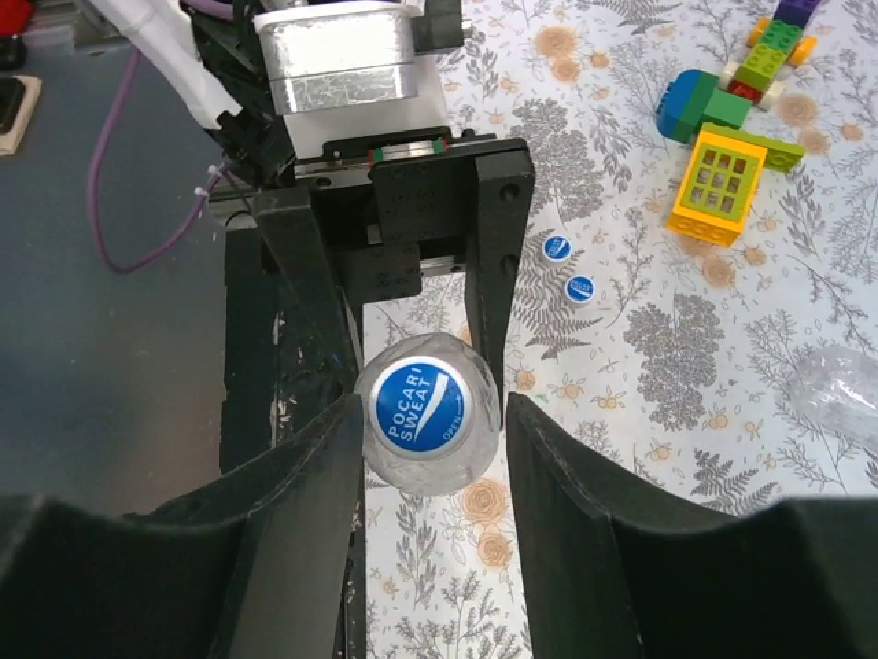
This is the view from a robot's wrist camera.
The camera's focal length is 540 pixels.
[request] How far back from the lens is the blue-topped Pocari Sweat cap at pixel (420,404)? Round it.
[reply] It's roughly 15 centimetres from the lens.
